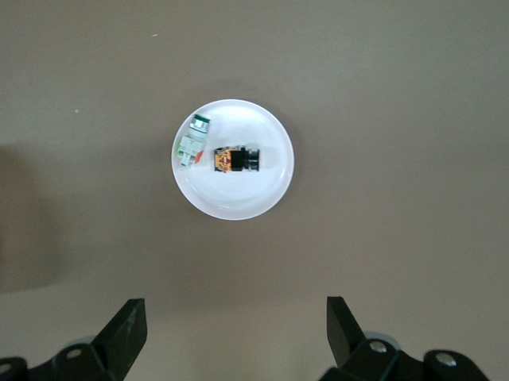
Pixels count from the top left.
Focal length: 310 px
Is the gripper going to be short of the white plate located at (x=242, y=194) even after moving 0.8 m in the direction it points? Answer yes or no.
no
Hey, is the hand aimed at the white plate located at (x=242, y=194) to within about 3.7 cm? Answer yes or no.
yes
